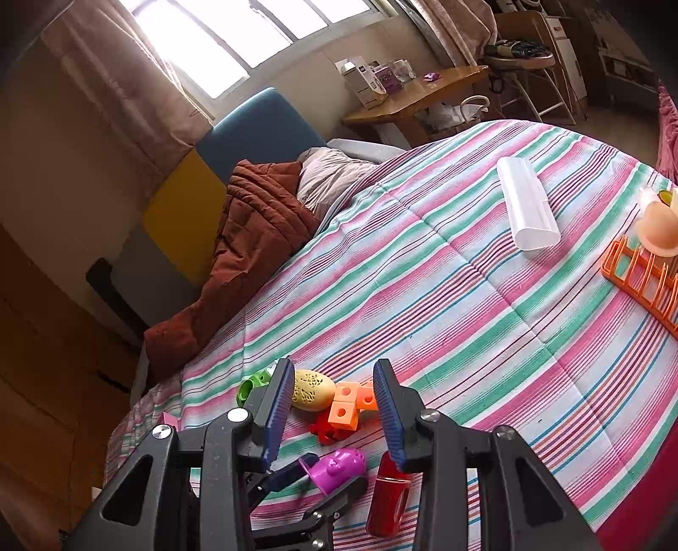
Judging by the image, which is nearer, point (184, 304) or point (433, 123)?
point (433, 123)

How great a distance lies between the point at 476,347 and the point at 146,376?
3.762 feet

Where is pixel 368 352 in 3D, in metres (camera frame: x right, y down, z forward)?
(0.036, 0.058, 0.261)

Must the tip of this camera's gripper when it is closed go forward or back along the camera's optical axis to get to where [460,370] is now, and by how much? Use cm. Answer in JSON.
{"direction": "forward", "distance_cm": 6.1}

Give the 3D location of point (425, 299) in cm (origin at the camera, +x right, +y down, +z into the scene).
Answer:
(9.4, 0.3, 25.4)

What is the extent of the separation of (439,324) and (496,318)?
0.056 metres

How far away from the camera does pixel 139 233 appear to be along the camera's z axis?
0.836 m

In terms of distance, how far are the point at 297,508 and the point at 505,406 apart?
20.6 cm

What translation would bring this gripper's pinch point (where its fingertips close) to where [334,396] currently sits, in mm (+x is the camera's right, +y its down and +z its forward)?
(0, 49, 82)

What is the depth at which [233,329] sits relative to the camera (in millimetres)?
449

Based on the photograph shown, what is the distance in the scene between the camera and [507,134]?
1.033ft

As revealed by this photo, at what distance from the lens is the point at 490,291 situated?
0.697ft

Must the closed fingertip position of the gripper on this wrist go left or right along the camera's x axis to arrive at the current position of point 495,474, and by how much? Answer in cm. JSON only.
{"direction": "right", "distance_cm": 4.5}

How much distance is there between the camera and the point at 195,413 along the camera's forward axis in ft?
1.186

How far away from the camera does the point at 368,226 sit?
377 millimetres

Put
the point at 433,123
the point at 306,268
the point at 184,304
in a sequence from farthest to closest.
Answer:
the point at 184,304, the point at 433,123, the point at 306,268

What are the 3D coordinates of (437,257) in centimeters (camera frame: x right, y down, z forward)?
(11.7, -4.3, 27.4)

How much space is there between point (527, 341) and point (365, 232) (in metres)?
0.270

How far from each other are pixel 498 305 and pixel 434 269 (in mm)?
85

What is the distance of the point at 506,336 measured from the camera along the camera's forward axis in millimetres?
180

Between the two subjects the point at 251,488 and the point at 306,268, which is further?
the point at 306,268

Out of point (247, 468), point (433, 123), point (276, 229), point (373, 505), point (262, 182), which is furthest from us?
point (433, 123)

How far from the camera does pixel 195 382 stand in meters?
0.416

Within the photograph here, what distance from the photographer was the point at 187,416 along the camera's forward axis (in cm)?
35.9

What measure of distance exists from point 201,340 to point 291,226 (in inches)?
11.20

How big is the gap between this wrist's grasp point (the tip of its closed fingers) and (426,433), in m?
0.066

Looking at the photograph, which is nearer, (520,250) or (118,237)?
(520,250)
